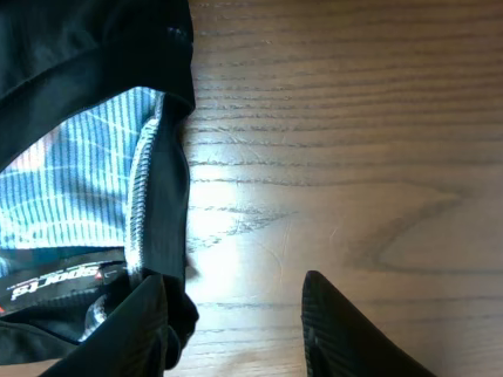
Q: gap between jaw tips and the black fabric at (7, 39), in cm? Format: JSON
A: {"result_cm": 10.4}
